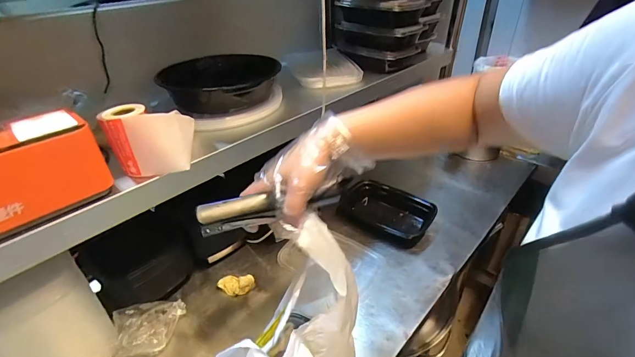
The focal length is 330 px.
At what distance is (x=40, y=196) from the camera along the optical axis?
37.0 cm

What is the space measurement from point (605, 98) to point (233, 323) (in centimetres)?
57.5

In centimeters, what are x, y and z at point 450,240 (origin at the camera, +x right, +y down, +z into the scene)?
(29.0, 13.6, 72.6)

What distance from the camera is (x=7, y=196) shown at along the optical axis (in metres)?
0.347

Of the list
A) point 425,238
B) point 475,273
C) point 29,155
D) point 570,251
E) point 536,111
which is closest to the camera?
point 570,251

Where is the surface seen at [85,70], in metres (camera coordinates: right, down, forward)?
(-0.393, -0.184, 0.567)

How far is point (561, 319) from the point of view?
0.220 meters

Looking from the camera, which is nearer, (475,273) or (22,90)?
(22,90)

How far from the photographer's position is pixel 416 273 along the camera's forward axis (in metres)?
0.661

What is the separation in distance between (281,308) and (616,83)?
1.499ft

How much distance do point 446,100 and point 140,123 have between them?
15.05 inches

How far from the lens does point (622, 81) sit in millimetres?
216

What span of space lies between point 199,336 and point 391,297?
0.341 metres

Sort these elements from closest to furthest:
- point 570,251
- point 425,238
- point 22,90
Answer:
point 570,251 < point 22,90 < point 425,238

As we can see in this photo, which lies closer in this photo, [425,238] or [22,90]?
[22,90]

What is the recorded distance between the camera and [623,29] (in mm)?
230

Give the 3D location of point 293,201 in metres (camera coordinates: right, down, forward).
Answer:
(-0.026, 0.024, 0.358)

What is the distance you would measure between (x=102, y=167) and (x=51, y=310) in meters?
0.243

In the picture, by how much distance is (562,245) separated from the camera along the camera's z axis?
0.762ft

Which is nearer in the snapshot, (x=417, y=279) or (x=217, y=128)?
(x=217, y=128)

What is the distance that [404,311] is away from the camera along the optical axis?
592mm

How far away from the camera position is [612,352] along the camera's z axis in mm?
188

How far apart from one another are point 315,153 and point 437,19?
0.709m
